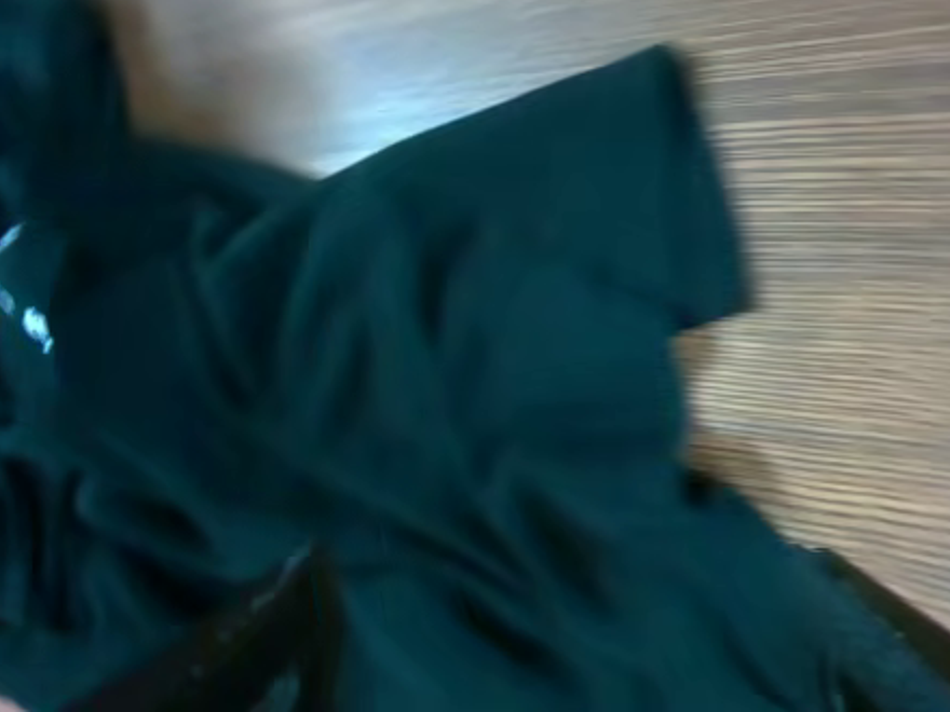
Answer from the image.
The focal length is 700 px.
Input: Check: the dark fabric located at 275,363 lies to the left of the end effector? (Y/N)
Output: Y
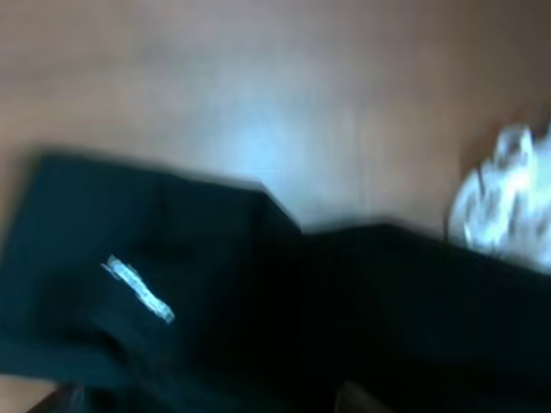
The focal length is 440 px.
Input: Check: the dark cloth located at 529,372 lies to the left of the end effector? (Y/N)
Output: N
